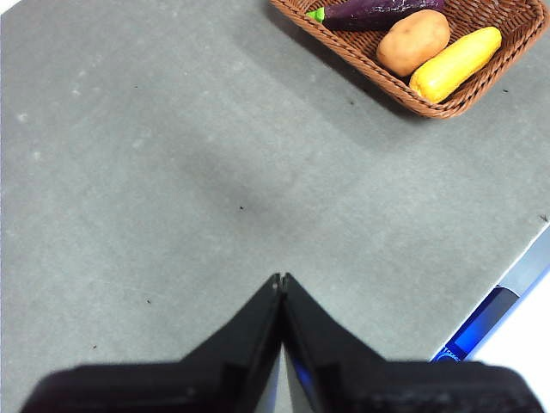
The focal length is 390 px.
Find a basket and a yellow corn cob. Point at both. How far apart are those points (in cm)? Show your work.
Basket: at (522, 21), depth ≈ 46.7 cm
Yellow corn cob: at (438, 77), depth ≈ 42.7 cm
Difference across the image ≈ 14.3 cm
Depth difference = 46.7 − 42.7 = 4.0 cm
Distance = √(difference across the image² + depth difference²) = √(14.3² + 4.0²) = 14.8 cm
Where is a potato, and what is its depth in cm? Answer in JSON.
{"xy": [418, 36], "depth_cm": 44.8}
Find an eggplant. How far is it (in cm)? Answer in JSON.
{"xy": [354, 15], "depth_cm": 50.1}
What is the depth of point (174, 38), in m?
0.572
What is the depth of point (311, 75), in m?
0.519
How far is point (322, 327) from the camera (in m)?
0.092
